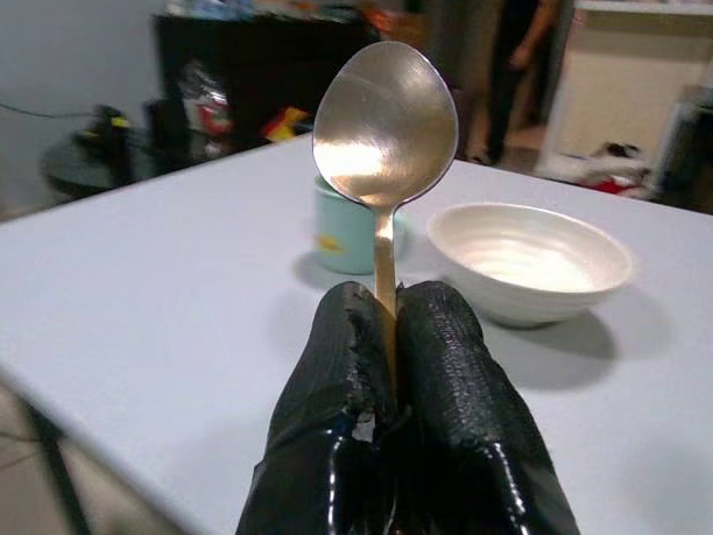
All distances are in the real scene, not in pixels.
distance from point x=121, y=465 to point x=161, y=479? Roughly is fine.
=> It comes to 1 inch.
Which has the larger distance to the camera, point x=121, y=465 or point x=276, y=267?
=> That's point x=276, y=267.
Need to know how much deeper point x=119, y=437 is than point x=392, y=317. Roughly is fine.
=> Roughly 7 inches.
